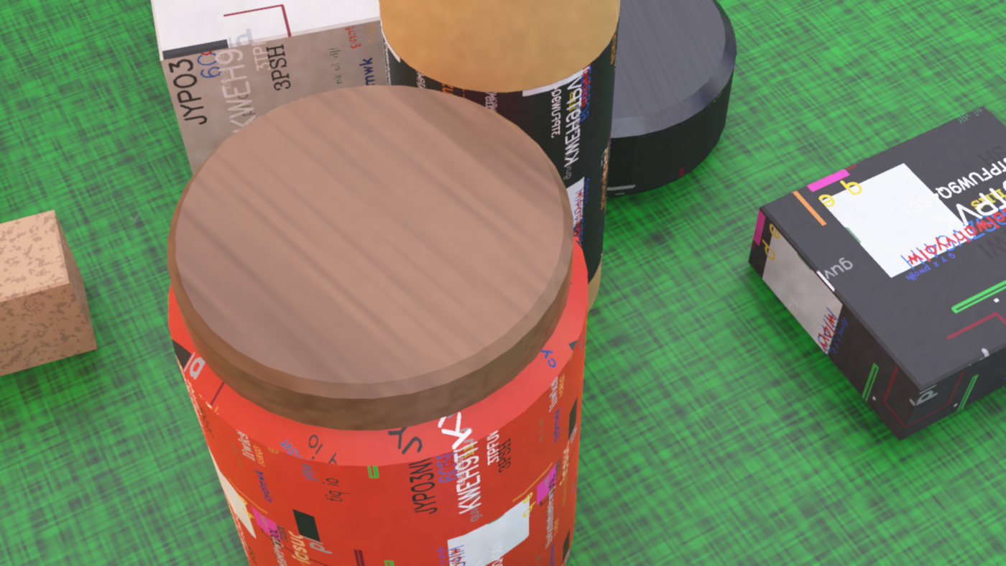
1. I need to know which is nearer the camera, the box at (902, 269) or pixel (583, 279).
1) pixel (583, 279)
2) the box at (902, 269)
1) pixel (583, 279)
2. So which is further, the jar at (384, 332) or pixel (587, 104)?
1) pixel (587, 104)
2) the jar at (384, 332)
1) pixel (587, 104)
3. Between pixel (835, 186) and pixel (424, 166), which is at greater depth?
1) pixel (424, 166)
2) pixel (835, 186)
2) pixel (835, 186)
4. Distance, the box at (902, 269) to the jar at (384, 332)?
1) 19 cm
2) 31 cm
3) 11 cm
1) 19 cm
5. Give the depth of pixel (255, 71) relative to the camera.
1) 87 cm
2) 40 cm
2) 40 cm
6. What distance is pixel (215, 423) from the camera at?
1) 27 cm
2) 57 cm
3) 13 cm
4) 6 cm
1) 27 cm
